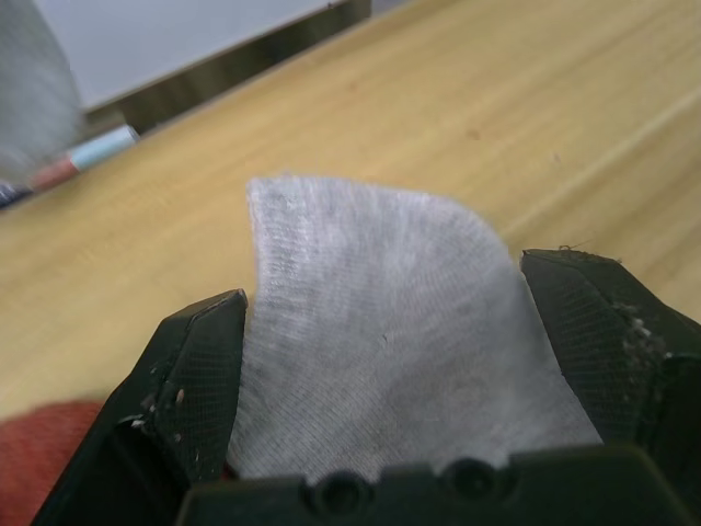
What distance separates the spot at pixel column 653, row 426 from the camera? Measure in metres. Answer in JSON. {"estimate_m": 0.062}
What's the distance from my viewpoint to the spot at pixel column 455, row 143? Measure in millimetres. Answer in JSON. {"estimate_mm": 164}
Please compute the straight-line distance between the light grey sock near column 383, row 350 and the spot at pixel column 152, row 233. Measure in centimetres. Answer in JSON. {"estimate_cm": 9.3}
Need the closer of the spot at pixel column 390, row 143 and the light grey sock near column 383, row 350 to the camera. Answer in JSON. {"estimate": "light grey sock near column 383, row 350"}
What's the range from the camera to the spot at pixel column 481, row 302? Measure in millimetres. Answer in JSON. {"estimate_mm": 102}
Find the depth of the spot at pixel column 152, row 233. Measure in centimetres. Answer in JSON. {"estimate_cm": 14.5}
